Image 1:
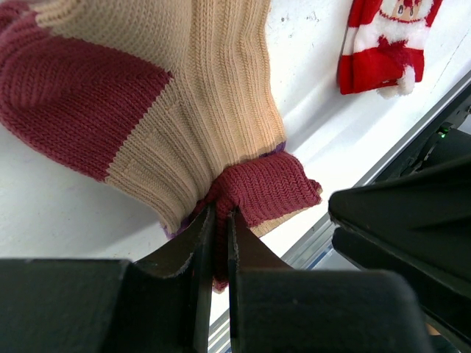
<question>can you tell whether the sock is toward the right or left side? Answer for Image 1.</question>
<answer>left</answer>
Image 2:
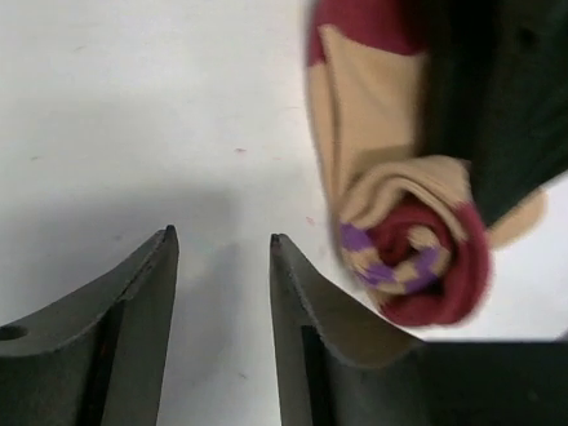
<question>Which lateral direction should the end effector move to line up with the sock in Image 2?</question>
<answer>right</answer>
